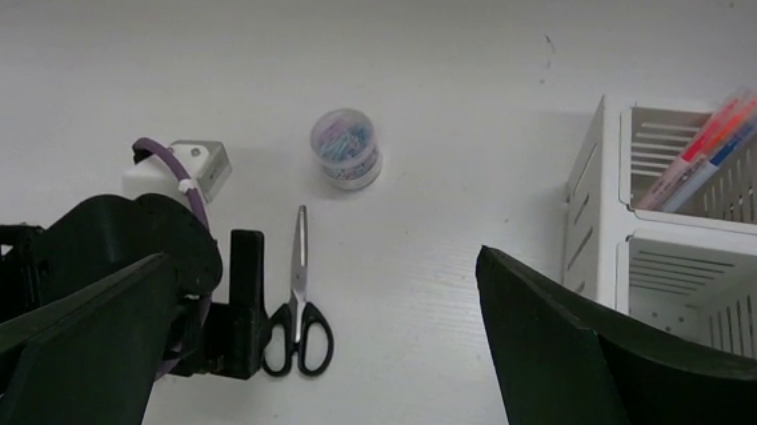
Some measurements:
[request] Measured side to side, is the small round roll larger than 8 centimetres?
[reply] no
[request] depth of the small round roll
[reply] ~46.7 centimetres
